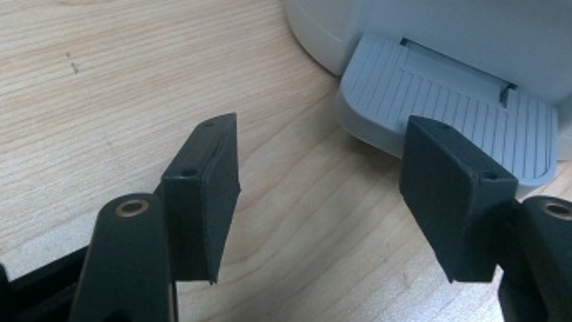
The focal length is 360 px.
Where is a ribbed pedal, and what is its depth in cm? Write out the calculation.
Position in the image: (451, 110)
Edge pixels: (343, 75), (556, 162)
Apparent size = sqrt((556 - 343)^2 + (162 - 75)^2) = 230 px
True size ≈ 6.8 cm
Depth = focal length * true size / apparent size = 360 * 6.8 / 230 = 10.6 cm
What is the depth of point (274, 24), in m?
0.165
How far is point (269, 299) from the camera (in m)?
0.106
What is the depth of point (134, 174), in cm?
12.0
